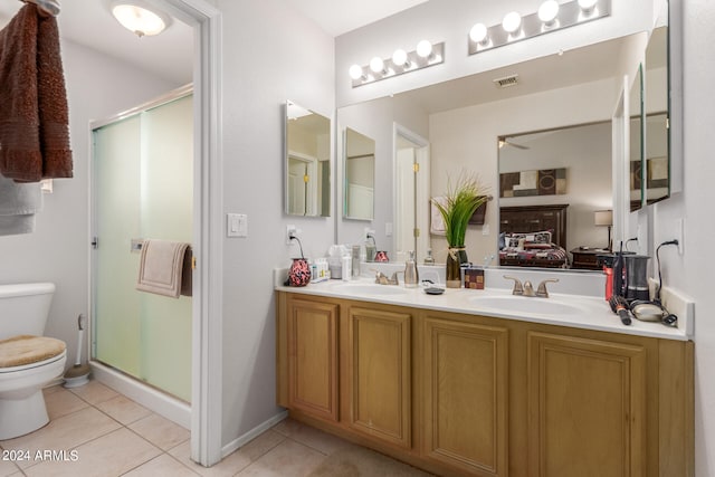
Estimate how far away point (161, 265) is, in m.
1.904
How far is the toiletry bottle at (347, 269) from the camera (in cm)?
223.2
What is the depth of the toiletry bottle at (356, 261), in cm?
235.4
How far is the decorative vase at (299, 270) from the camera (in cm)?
199.0
